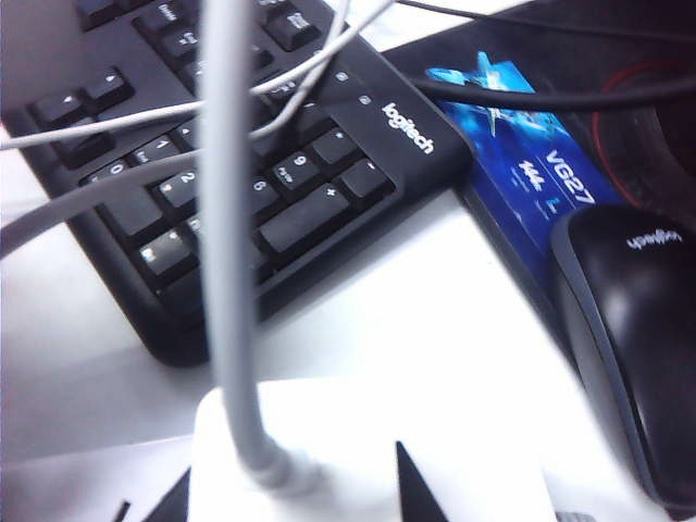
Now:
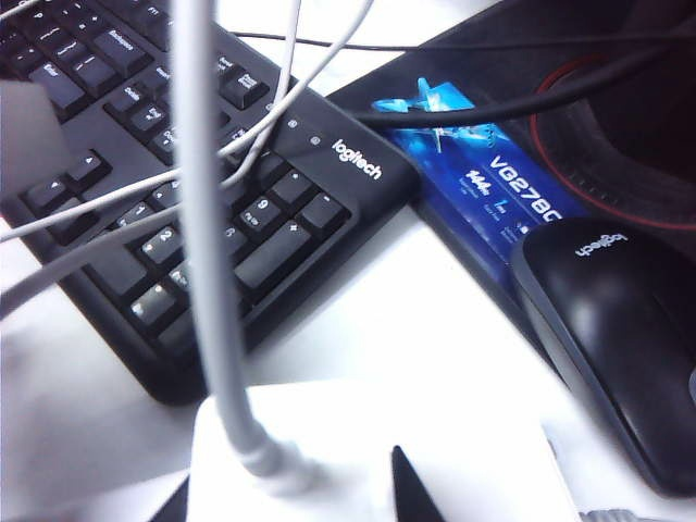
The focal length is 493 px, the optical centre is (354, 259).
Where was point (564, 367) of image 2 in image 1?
[585, 359]
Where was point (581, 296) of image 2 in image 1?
[618, 287]
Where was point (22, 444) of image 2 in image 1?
out of view
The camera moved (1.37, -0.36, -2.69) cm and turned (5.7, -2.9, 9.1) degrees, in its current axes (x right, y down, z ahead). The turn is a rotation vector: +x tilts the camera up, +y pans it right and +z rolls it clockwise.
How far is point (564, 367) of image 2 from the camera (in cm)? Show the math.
Match in image 1: (585, 359)
Lens distortion: small
Corrected for the turn = (585, 359) rotated by (-5.7, 2.9, -9.1) degrees = (639, 372)
Disparity in x = 639 - 564 = 75 px
Pixels from centre = 639 - 354 = 285 px
Depth = (focal length * move right - pixels from centre * move ahead) / disparity = (493 * 1.37 - 285 * (-2.69)) / 75 = (675.41 - (-766.65)) / 75 = 1442.06 / 75 = 19.2 cm
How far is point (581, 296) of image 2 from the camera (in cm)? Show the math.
Match in image 1: (618, 287)
Lens distortion: small
Corrected for the turn = (618, 287) rotated by (-5.7, 2.9, -9.1) degrees = (658, 292)
Disparity in x = 658 - 581 = 77 px
Pixels from centre = 658 - 354 = 304 px
Depth = (focal length * move right - pixels from centre * move ahead) / disparity = (493 * 1.37 - 304 * (-2.69)) / 77 = (675.41 - (-817.76)) / 77 = 1493.17 / 77 = 19.4 cm
